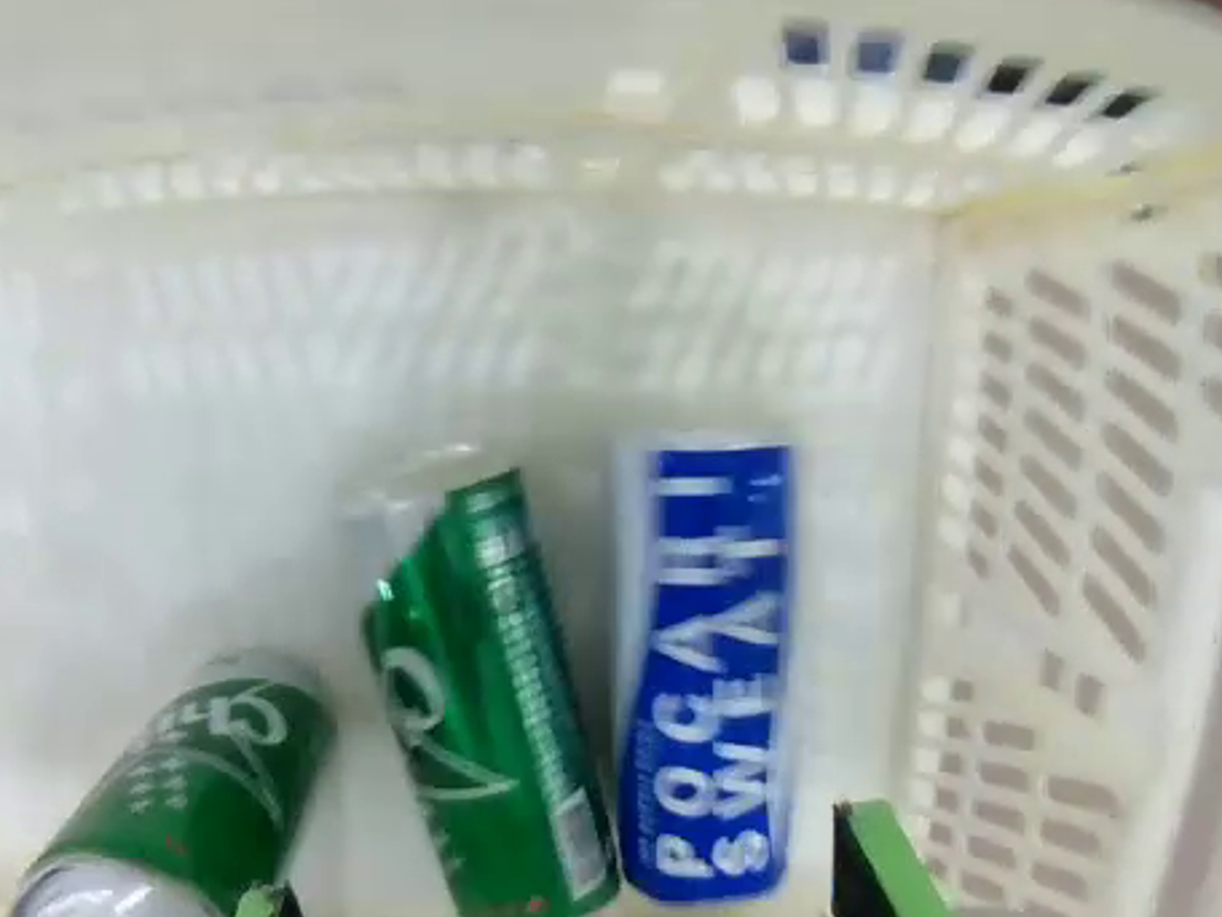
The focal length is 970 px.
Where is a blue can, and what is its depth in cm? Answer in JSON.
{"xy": [708, 671], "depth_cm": 22.1}
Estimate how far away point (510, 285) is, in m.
0.256
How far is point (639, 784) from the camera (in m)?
0.234
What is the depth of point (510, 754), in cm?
23.0
